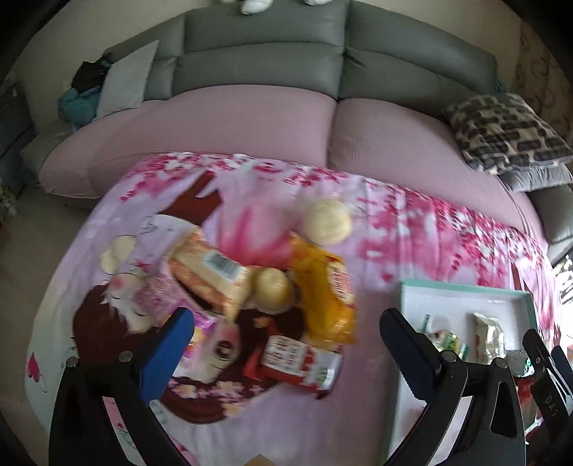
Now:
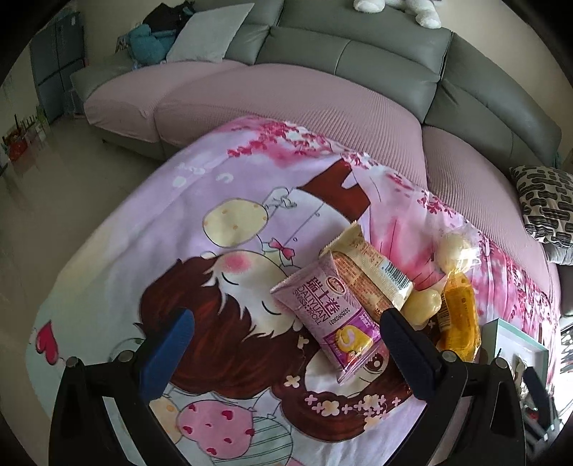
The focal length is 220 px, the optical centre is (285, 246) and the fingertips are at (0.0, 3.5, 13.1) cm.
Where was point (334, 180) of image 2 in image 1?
[192, 194]
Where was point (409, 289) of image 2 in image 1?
[244, 274]
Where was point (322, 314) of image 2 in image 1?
[151, 308]
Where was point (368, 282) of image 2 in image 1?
[197, 276]
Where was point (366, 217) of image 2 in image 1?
[214, 217]
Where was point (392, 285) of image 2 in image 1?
[216, 274]
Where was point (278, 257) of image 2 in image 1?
[140, 272]
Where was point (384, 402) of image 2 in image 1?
[242, 389]
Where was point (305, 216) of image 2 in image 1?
[160, 234]
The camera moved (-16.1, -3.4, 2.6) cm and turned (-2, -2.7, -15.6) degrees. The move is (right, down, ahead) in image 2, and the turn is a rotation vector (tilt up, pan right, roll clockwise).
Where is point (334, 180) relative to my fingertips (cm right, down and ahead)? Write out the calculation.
In image 1: (192, 194)
Lens distortion: too large to triangulate
Depth ≈ 27.9 cm
Right of the camera ≈ 6.5 cm
Down from the camera ≈ -8.8 cm
Offset = (right, down, depth) - fingertips = (6.5, -8.8, 27.9) - (0.0, 3.5, 13.1) = (6.5, -12.3, 14.8) cm
If I closed now, would that point be between the fingertips? no
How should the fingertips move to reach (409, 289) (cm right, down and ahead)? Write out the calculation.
In image 1: (244, 274)
Lens distortion: too large to triangulate
Depth ≈ 19.1 cm
Right of the camera ≈ 12.3 cm
Down from the camera ≈ 4.2 cm
Offset = (right, down, depth) - fingertips = (12.3, 4.2, 19.1) - (0.0, 3.5, 13.1) = (12.3, 0.7, 6.0) cm
If I closed now, would that point be between the fingertips? no
